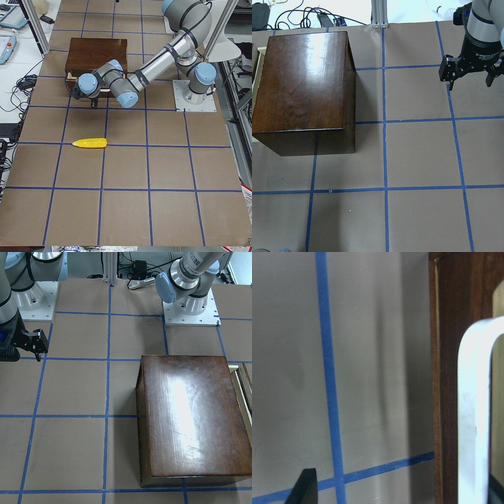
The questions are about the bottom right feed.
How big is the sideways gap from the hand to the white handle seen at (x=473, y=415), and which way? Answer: right: 0.040 meters
